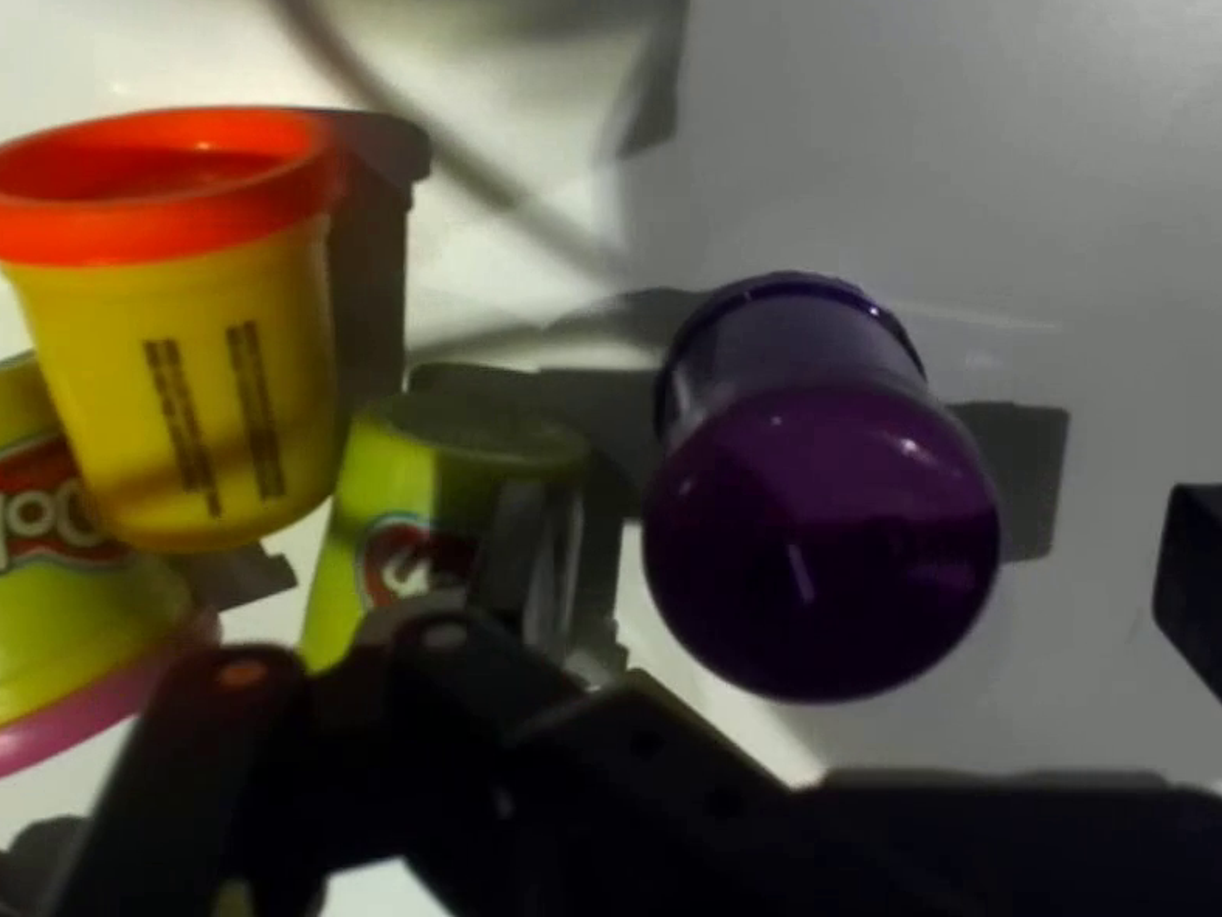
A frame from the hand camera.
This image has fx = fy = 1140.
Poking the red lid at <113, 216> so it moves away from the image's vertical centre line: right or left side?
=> right
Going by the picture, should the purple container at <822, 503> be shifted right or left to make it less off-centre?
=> left
